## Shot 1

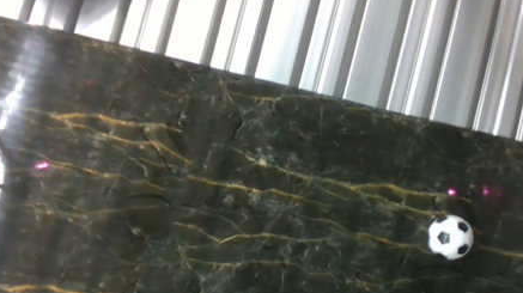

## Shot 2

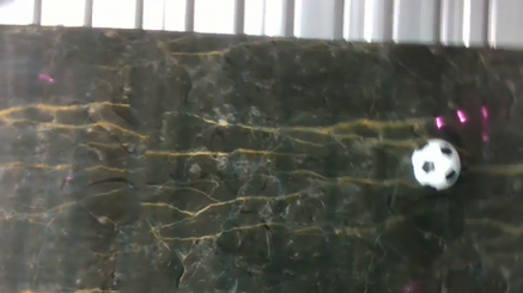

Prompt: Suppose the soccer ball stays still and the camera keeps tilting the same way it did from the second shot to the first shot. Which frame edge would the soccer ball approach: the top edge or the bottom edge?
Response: the bottom edge

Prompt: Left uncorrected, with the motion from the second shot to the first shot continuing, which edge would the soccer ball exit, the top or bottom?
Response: bottom

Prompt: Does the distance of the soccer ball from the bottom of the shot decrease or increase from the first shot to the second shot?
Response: increase

